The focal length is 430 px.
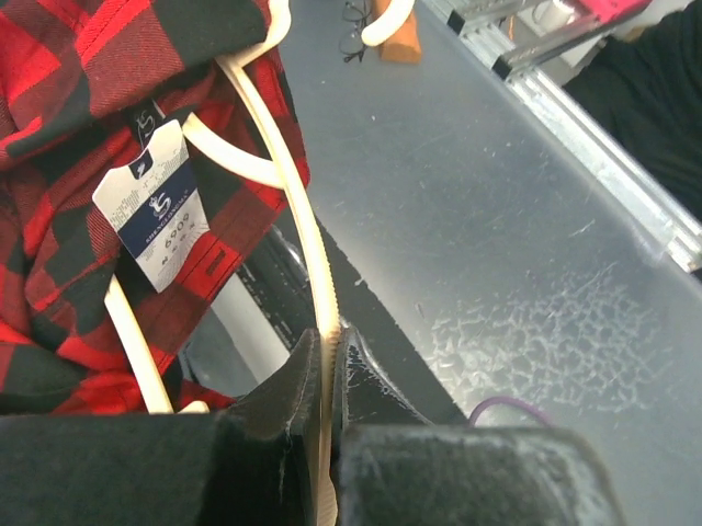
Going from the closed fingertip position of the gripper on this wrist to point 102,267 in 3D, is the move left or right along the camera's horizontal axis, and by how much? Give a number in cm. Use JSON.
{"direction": "left", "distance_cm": 10.0}

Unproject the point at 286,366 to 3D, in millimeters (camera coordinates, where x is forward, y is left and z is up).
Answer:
(106, 17, -25)

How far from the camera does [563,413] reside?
0.459 metres

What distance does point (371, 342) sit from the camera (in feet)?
1.476

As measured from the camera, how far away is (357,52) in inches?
24.36

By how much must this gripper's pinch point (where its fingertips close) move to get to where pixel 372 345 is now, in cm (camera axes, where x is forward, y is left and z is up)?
(30.0, -2.5, -5.8)

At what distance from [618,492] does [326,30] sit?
69.2 cm

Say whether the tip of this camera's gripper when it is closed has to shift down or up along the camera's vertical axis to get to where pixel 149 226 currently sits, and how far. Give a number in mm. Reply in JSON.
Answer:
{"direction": "up", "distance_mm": 43}

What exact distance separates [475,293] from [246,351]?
0.870 ft

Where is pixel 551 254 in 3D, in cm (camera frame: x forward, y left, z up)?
(54.5, -25.0, 1.5)

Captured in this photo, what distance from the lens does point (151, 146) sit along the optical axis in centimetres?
17.6

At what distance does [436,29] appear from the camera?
0.683 meters

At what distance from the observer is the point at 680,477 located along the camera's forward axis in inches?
18.02

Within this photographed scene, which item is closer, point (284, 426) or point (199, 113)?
point (284, 426)

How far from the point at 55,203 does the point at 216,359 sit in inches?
10.23

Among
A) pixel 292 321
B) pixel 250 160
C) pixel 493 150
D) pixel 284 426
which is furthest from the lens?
pixel 493 150

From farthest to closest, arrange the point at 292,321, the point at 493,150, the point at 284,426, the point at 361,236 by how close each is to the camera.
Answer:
the point at 493,150 > the point at 361,236 > the point at 292,321 > the point at 284,426

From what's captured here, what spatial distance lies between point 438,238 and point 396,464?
0.500 meters

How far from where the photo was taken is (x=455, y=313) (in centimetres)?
48.3

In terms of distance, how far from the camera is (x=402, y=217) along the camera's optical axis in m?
0.522

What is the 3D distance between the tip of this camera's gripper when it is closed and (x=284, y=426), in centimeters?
8.1

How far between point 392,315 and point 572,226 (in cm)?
29.3

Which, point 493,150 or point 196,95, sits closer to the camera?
point 196,95

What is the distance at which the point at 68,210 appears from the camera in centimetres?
17.6

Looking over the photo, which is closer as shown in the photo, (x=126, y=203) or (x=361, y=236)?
(x=126, y=203)

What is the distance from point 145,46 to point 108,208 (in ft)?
0.209

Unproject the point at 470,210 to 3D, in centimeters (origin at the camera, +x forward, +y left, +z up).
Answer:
(54.6, -14.5, 7.2)
